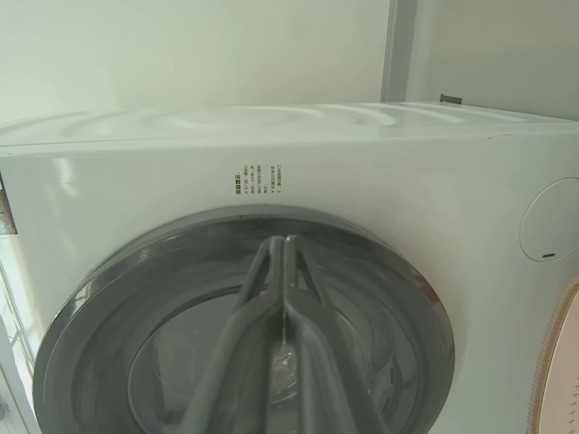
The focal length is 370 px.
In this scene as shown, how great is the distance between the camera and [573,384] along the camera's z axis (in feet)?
1.359

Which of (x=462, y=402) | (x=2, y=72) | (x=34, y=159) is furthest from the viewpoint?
(x=2, y=72)

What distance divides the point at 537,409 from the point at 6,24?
1.215 metres

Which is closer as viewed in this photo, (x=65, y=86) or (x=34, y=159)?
(x=34, y=159)

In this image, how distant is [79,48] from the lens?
0.866 metres

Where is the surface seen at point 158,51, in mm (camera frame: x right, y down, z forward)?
(-309, -388, 889)

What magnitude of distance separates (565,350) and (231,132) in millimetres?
461

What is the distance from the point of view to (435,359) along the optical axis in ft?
1.463

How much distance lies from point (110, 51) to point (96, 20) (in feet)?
0.223

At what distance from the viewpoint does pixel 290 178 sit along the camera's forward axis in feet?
1.267

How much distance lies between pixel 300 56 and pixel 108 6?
44.6cm

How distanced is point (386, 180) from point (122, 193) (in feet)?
0.895

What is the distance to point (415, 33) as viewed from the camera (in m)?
0.960

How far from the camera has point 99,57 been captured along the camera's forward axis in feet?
2.881

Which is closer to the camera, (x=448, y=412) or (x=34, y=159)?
(x=34, y=159)

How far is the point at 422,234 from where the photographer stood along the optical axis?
1.383 feet

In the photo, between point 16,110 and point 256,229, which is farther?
point 16,110

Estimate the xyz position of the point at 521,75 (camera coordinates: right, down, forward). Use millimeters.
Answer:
(381, -234, 601)

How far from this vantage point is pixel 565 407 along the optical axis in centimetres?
42.2

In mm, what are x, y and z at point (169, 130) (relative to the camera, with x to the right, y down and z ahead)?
(-141, -103, 444)

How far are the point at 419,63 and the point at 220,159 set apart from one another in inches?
30.23

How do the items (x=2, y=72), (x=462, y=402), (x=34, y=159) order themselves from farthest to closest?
(x=2, y=72) → (x=462, y=402) → (x=34, y=159)

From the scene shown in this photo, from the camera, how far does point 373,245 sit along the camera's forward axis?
0.379 meters
